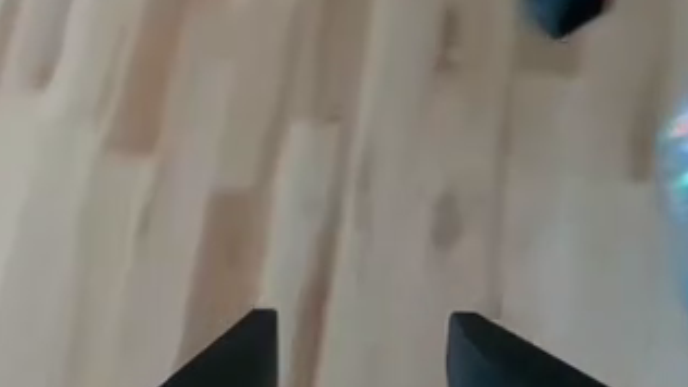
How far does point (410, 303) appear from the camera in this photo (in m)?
0.415

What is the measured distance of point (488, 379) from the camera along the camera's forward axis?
87mm

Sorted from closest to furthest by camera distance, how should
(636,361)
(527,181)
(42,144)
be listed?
1. (636,361)
2. (527,181)
3. (42,144)

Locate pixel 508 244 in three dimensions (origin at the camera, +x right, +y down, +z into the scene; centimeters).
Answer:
(9.5, 3.0, 41.9)

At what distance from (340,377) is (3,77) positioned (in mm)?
330

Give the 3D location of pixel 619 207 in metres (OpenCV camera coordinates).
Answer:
(0.158, 0.009, 0.417)

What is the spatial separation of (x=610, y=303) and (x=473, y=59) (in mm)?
171

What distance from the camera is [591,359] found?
1.286 feet

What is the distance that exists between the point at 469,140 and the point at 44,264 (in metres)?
0.287

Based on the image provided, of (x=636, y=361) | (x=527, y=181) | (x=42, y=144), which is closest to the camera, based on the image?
(x=636, y=361)

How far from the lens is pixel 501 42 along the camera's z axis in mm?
461

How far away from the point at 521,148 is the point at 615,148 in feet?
0.175

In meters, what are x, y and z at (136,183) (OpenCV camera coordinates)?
(-0.139, -0.006, 0.464)

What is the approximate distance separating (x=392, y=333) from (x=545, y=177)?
13.0cm

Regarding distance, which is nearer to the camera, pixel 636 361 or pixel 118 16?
pixel 636 361

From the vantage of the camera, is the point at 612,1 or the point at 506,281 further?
the point at 612,1

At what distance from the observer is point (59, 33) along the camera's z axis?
0.510 m

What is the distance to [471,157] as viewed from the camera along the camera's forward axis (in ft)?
1.440

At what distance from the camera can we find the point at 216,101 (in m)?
0.475

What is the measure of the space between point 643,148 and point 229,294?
0.261 meters

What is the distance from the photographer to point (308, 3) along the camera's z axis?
1.606ft

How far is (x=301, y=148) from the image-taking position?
0.456 meters

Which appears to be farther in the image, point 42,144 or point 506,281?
point 42,144
